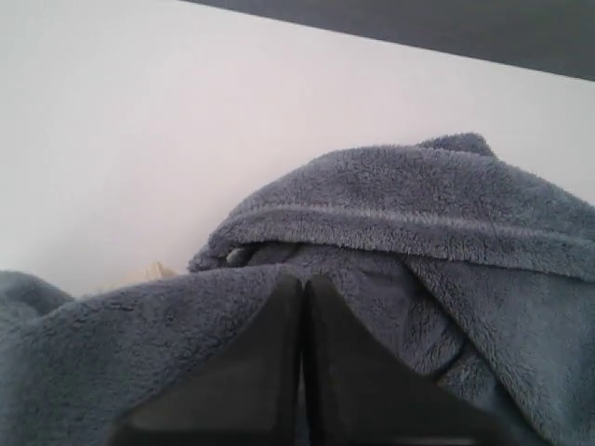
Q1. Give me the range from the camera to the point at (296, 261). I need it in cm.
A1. 19.7 cm, roughly.

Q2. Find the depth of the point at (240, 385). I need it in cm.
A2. Roughly 6.6 cm.

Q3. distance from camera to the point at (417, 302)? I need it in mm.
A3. Maybe 224 mm.

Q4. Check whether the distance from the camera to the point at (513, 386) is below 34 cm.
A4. yes

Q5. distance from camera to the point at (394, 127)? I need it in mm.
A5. About 301 mm.

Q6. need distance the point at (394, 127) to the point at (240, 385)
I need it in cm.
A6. roughly 25.7 cm

